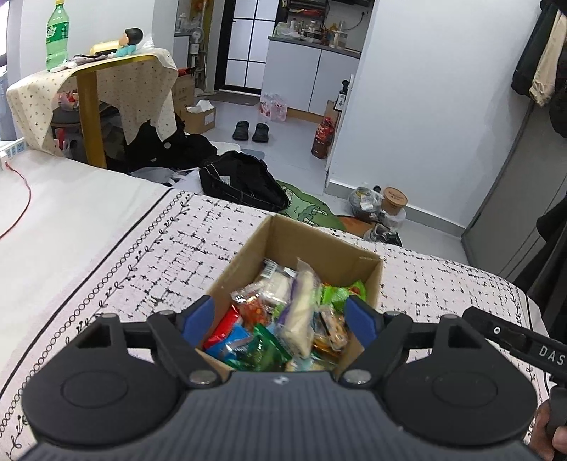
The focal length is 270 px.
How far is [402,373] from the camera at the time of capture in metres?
0.058

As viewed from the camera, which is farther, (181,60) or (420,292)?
(181,60)

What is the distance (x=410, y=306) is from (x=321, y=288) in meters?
0.161

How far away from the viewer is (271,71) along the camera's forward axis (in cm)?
208.6

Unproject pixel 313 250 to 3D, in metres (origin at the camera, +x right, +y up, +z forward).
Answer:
(0.042, -0.017, 0.336)

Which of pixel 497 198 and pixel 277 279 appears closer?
pixel 277 279

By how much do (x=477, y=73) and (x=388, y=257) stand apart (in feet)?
3.752

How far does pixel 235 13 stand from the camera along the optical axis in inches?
82.48

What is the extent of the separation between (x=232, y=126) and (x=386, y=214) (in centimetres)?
137.1

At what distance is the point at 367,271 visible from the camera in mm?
320

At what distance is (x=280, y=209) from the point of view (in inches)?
45.01

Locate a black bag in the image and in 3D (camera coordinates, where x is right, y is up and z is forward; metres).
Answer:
[245, 184], at (-0.144, 0.209, 1.044)

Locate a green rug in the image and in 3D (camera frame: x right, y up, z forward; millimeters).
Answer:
(312, 209), at (154, 133, 1286)

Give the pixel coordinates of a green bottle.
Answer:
(57,35)

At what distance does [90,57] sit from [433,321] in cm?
95.5

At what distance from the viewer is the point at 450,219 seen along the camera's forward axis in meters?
1.330

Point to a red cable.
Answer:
(29, 194)

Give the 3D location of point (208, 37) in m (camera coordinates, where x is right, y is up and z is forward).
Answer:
(-0.808, 2.236, 2.258)

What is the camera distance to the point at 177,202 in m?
0.463

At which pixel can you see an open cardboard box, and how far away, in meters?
(284,238), 0.345 meters

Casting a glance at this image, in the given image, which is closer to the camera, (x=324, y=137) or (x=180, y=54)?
(x=324, y=137)

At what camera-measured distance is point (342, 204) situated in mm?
1369
